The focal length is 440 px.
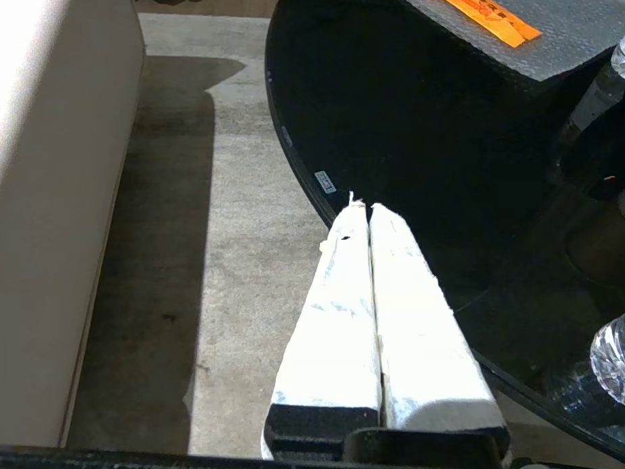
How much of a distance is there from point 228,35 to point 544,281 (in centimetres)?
118.3

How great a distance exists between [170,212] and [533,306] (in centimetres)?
73.2

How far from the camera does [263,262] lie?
2.761ft

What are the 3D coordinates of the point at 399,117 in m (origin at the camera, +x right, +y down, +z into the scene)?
(0.088, -0.118, 0.445)

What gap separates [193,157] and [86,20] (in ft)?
1.353

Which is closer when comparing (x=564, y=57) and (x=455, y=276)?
(x=455, y=276)

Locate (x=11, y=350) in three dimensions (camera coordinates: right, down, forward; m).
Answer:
(-0.274, 0.106, 0.404)

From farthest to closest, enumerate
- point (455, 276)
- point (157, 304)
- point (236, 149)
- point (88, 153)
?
point (236, 149) > point (157, 304) > point (88, 153) > point (455, 276)

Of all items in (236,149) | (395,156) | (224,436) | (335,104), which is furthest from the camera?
(236,149)

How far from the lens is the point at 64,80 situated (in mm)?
519

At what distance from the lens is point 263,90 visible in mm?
1139

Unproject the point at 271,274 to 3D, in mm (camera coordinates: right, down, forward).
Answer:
(-77, 76, 827)

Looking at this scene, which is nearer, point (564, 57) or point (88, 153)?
point (564, 57)

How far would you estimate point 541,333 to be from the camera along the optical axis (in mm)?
319

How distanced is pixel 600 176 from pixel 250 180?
0.683 metres

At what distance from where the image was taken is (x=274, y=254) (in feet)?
2.799

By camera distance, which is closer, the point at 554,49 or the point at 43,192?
the point at 43,192

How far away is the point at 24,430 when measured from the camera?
42.4 centimetres

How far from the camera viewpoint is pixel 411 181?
15.60 inches

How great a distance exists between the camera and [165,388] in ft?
2.290

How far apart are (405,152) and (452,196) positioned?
0.063 meters

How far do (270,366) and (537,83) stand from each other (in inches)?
21.97

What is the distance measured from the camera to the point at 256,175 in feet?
3.174
